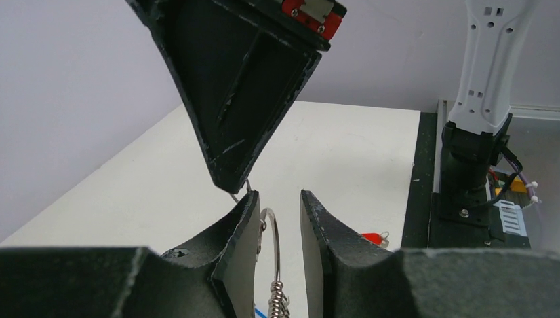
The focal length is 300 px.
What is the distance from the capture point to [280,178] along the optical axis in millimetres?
595

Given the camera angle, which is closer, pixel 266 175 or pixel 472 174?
pixel 472 174

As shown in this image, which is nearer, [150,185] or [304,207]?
[304,207]

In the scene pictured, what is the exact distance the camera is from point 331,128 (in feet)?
2.332

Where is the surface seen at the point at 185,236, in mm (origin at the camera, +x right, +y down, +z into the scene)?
(-165, 135, 512)

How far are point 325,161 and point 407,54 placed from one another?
34.2cm

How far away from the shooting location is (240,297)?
3.23 inches

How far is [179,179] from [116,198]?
5.27 inches

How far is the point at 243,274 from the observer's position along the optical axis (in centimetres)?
8.5

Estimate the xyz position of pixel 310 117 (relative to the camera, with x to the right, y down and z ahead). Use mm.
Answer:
(78, -106, 763)

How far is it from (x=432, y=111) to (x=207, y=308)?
2.723 feet

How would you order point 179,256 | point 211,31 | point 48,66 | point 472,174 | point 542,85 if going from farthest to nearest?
point 542,85 → point 48,66 → point 472,174 → point 211,31 → point 179,256

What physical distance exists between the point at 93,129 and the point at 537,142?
95.8 centimetres

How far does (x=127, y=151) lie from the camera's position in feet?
2.488

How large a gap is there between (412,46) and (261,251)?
579mm

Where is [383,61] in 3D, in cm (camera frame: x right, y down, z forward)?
(25.9, -24.4, 73.2)

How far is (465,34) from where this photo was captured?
0.635 metres

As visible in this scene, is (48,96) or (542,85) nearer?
(48,96)

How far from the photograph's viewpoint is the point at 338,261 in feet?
0.206

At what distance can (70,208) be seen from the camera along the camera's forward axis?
0.613m

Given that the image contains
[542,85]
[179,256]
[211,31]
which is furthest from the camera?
[542,85]

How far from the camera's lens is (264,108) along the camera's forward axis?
0.424 feet

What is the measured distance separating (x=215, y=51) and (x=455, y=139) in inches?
17.72
